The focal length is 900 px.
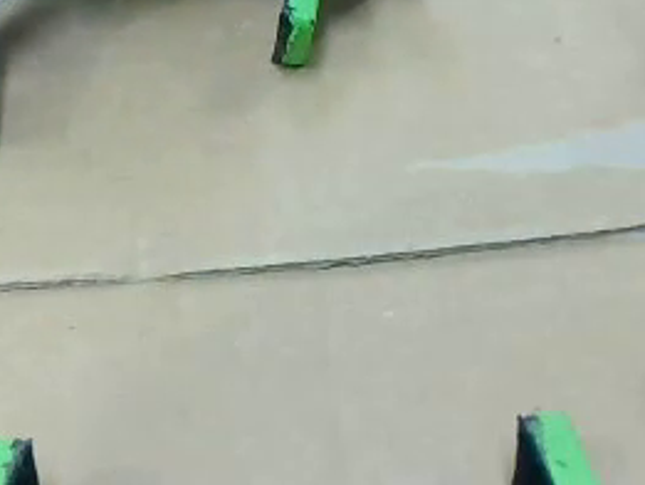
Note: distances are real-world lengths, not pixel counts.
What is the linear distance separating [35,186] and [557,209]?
0.13 metres

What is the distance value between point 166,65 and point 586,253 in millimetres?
126

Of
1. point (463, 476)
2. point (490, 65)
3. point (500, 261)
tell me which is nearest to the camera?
point (463, 476)

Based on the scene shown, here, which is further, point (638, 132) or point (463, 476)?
point (638, 132)

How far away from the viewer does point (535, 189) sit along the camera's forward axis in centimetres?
21.1

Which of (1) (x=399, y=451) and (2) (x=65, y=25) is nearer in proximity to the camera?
(1) (x=399, y=451)

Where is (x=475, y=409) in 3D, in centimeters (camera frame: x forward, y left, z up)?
(17.1, -3.0, -3.3)

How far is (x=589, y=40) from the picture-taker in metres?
0.25

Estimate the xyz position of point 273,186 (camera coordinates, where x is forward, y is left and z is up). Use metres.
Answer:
(0.211, 0.012, 0.013)

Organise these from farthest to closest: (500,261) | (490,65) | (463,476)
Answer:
(490,65), (500,261), (463,476)

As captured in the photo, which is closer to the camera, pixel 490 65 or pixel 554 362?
pixel 554 362

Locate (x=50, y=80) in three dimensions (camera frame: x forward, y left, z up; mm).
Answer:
(242, 77, 46)

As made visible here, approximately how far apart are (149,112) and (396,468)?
0.394ft

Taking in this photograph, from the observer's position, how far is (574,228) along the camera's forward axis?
0.664 feet

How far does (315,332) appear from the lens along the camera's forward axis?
18.2 cm

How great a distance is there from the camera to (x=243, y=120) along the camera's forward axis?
229mm

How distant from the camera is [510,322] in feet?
0.61

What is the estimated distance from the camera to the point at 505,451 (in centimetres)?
16.5

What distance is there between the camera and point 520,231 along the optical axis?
0.20m

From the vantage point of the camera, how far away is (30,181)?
21.5 centimetres

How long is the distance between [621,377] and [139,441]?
0.10 m

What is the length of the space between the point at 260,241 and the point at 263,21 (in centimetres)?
8.8

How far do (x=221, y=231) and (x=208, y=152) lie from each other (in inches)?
1.11
